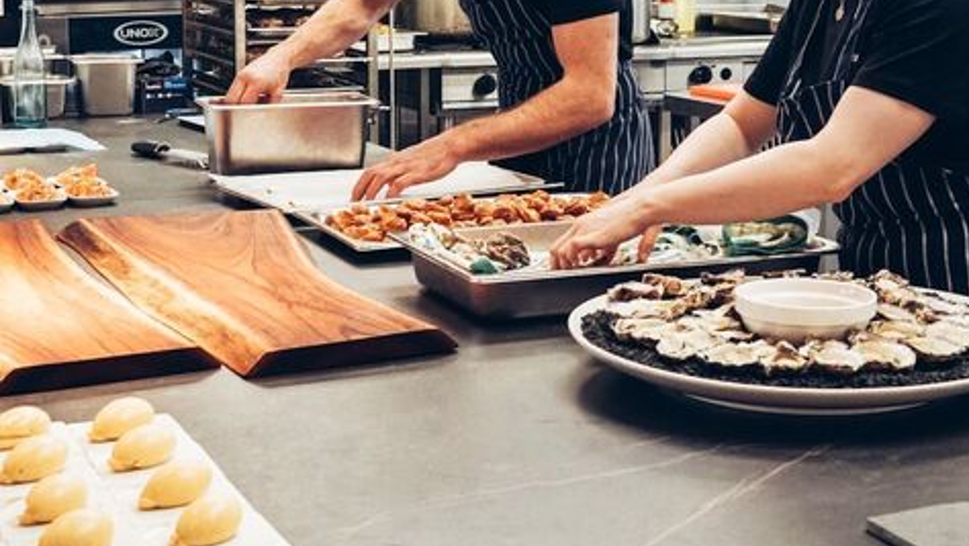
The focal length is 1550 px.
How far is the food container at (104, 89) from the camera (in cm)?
434.8
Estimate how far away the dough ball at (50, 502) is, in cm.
131.8
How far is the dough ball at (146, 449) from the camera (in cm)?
144.2
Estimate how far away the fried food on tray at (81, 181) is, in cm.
303.5
